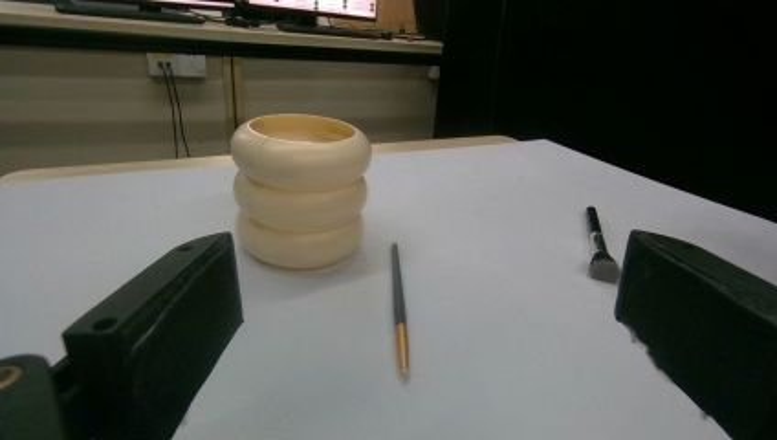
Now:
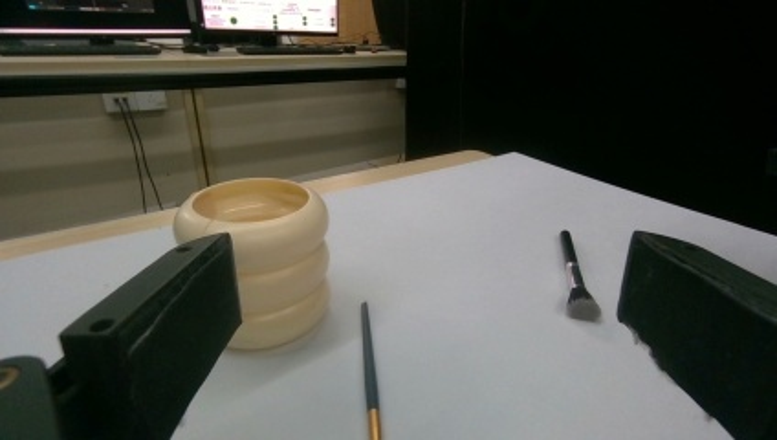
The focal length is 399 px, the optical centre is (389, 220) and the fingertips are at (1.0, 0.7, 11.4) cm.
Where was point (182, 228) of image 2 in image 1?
[238, 147]
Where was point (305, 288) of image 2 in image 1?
[342, 217]
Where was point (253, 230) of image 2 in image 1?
[303, 150]
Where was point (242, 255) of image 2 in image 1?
[291, 172]
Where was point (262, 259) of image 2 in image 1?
[307, 179]
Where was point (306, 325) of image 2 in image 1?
[339, 254]
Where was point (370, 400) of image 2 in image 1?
[398, 317]
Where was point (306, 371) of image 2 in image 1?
[338, 291]
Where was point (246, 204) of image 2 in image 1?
[295, 137]
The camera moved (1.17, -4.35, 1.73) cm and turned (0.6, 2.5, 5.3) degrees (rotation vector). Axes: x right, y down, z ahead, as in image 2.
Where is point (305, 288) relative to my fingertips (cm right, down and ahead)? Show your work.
Same point in image 1: (342, 217)
Lens distortion: small
Without the rotation = (342, 217) rotated by (-0.6, -2.5, -5.3) degrees = (324, 226)
Shift in y = 226 - 288 = -62 px
Pixels from centre = 226 - 220 = 6 px
Depth = (focal length * move down - pixels from centre * move ahead) / shift = (399 * (-4.35) - 6 * 1.73) / (-62) = (-1735.65 - 10.38) / (-62) = -1746.03 / (-62) = 28.2 cm
Right of the camera = (x - centre x) * depth / focal length = (305 - 389) * 28.2 / 399 = -5.9 cm
Down from the camera = (y - centre y) * depth / focal length = (288 - 220) * 28.2 / 399 = 4.8 cm
From the fingertips = (right, down, depth) - fingertips = (-5.9, 4.8, 28.2) - (1.0, 0.7, 11.4) = (-6.9, 4.1, 16.8) cm
Would the fingertips close on that exact spot? no
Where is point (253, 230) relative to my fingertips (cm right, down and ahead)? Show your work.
Same point in image 1: (303, 150)
Lens distortion: small
Without the rotation = (303, 150) rotated by (-0.6, -2.5, -5.3) degrees = (279, 163)
Shift in y = 163 - 230 = -67 px
Pixels from centre = 163 - 220 = -57 px
Depth = (focal length * move down - pixels from centre * move ahead) / shift = (399 * (-4.35) - (-57) * 1.73) / (-67) = (-1735.65 - (-98.61)) / (-67) = -1637.04 / (-67) = 24.4 cm
Right of the camera = (x - centre x) * depth / focal length = (253 - 389) * 24.4 / 399 = -8.3 cm
Down from the camera = (y - centre y) * depth / focal length = (230 - 220) * 24.4 / 399 = 0.6 cm
From the fingertips = (right, down, depth) - fingertips = (-8.3, 0.6, 24.4) - (1.0, 0.7, 11.4) = (-9.3, -0.1, 13.0) cm
Would the fingertips close on that exact spot? no
